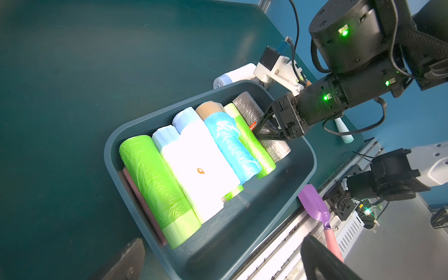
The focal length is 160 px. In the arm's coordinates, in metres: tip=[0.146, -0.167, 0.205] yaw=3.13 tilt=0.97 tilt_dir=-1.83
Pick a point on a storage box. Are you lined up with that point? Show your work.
Storage box: at (109, 155)
Going straight down, the gripper lands at: (189, 237)
Offset right in the picture ≈ -0.112 m
Offset up in the picture ≈ 0.091 m
Picture right, in the arm's axes = (cos(yaw), sin(yaw)) = (cos(3.13), sin(3.13)) = (-1.000, 0.012)
Picture up, in the arm's axes = (-sin(yaw), cos(yaw)) = (-0.012, -1.000)
Move = offset right · picture right + offset up · picture up = -0.112 · (-1.000, 0.012) + 0.091 · (-0.012, -1.000) = (0.111, -0.092) m
Target = tip + move = (0.146, -0.167) + (0.111, -0.092) = (0.257, -0.259) m
Distance to move = √(0.111² + (-0.092)²) = 0.144 m
Lined up (within 0.02 m)? 0.144 ≥ 0.02, so no
